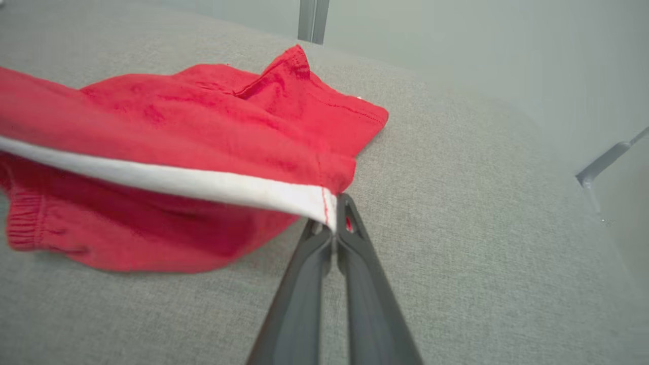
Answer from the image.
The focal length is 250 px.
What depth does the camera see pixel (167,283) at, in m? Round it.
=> Roughly 0.15 metres.
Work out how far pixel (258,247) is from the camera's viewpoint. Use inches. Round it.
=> Roughly 7 inches.
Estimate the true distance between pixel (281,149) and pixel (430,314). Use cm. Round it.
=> Roughly 15 centimetres.
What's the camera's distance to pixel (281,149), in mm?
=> Roughly 167 millimetres.
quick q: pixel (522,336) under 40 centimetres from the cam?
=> Yep.
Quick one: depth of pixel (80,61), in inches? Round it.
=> Roughly 10 inches.
